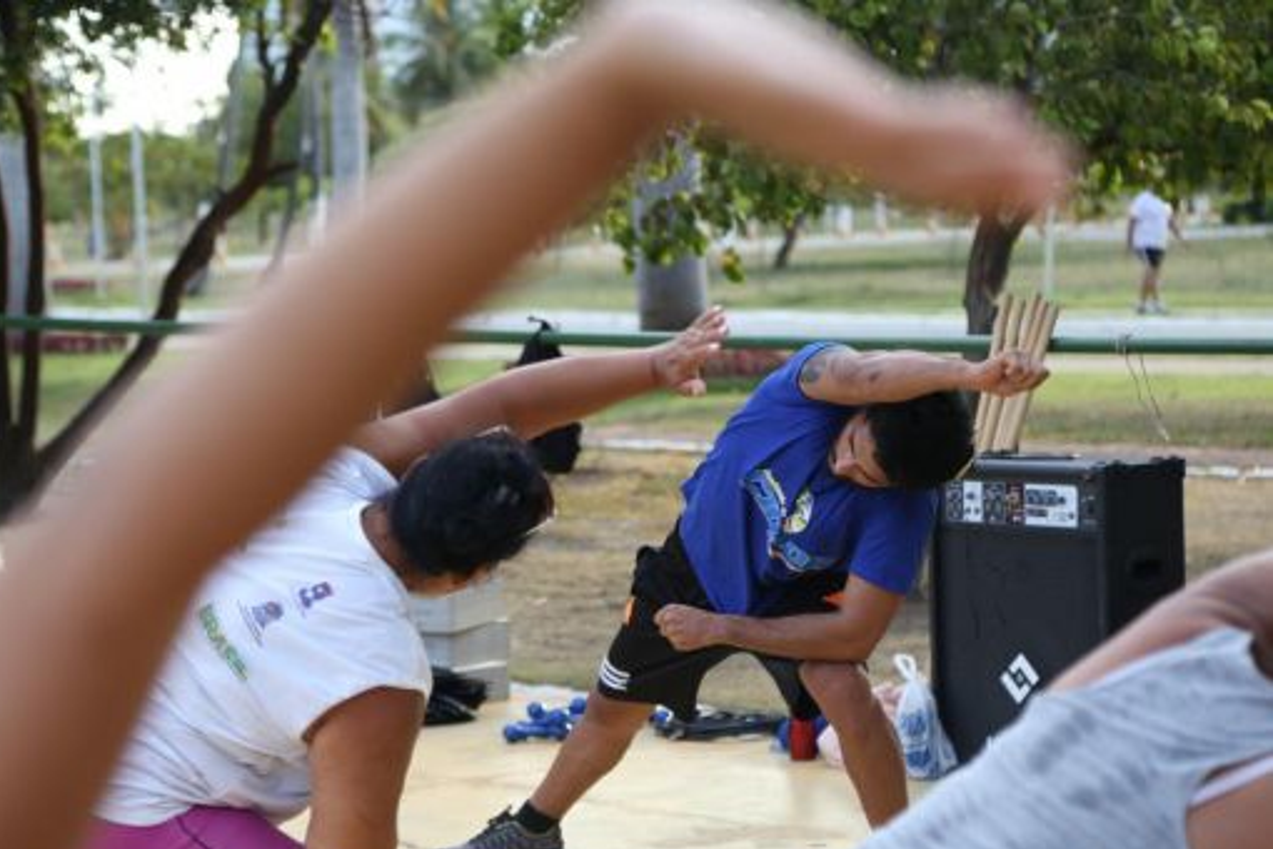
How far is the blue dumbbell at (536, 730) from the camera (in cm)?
815.6
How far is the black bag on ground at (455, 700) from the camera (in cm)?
855.5
